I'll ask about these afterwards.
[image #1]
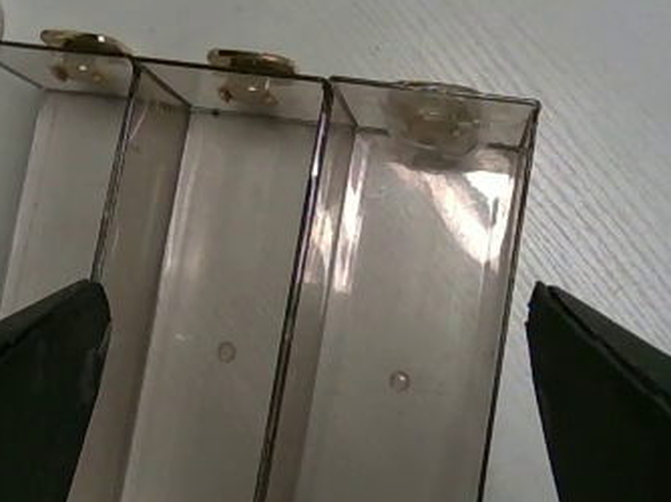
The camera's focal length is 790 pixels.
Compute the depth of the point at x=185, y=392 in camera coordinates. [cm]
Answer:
About 35.9cm from the camera.
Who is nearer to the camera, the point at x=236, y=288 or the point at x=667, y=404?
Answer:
The point at x=667, y=404 is nearer.
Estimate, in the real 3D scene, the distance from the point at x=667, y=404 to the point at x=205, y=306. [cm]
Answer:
They're about 29.0cm apart.
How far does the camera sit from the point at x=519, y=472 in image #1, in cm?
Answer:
Somewhere near 33.3cm.
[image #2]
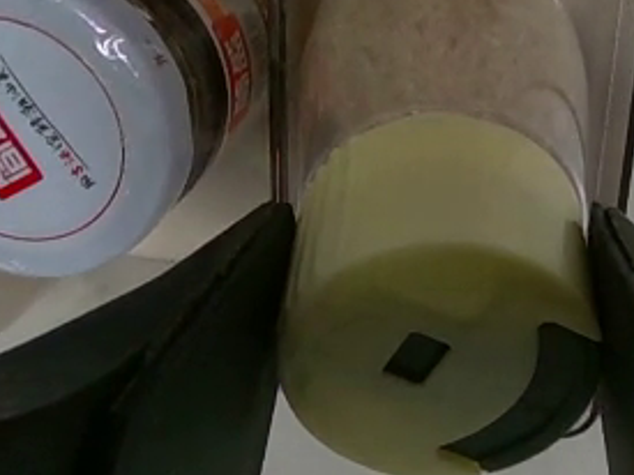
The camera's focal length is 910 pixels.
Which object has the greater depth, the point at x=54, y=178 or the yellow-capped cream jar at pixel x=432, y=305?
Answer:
I think the point at x=54, y=178.
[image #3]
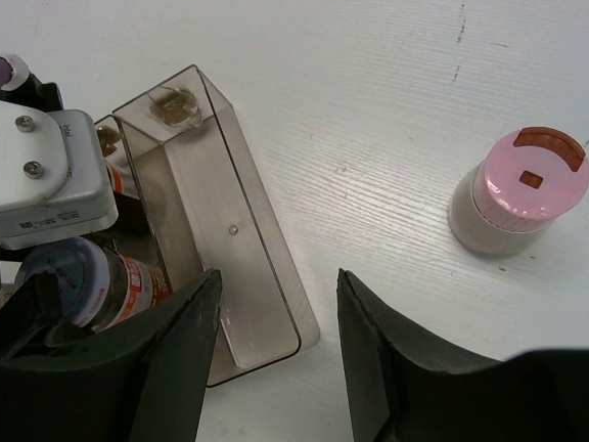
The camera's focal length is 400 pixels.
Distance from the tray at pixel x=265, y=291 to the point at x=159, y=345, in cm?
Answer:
Best guess: 24.8cm.
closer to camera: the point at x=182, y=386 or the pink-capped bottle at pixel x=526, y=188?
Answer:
It's the point at x=182, y=386.
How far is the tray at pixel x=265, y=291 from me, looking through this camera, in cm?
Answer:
Somewhere near 32.9cm.
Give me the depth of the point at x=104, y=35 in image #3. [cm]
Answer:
The depth is 42.7cm.
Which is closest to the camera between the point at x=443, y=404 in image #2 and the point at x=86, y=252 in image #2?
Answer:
It looks like the point at x=443, y=404 in image #2 is nearer.
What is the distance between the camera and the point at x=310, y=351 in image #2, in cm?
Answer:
Looks like 12.7cm.
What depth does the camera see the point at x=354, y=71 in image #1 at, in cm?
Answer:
36.2cm from the camera.
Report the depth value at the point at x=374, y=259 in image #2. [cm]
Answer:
12.0cm.
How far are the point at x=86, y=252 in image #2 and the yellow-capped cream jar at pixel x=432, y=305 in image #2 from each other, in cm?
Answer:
About 8.7cm, straight-line.
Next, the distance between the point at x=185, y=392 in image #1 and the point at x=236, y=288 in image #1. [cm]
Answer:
Around 5.2cm, point to point.
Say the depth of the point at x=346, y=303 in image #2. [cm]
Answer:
That's 12.2cm.
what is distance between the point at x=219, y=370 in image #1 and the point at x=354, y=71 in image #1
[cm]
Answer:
Around 15.0cm, point to point.
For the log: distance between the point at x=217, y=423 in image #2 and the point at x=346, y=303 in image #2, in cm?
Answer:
About 2.2cm, straight-line.
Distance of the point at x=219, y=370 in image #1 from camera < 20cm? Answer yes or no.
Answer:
no
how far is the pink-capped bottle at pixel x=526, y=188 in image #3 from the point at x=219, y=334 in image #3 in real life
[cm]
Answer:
Best guess: 24.5cm.
